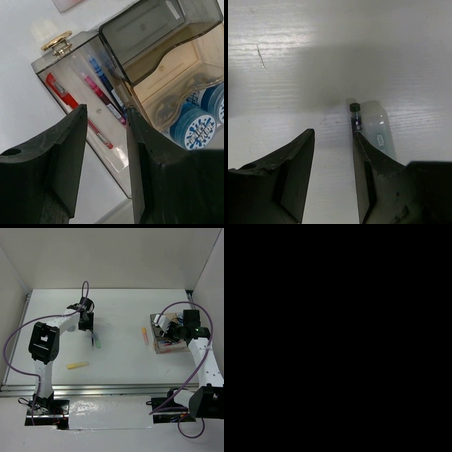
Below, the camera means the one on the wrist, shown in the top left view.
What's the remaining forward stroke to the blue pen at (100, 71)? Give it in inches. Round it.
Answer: Roughly 5 in.
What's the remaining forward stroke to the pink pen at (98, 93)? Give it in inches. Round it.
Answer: Roughly 5 in.
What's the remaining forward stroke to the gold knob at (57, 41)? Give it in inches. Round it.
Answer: Roughly 4 in.
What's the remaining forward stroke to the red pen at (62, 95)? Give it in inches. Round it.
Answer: Roughly 4 in.
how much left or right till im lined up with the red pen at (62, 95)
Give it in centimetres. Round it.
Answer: 6 cm to the left.
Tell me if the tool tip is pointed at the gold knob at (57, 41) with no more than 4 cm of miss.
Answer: No.
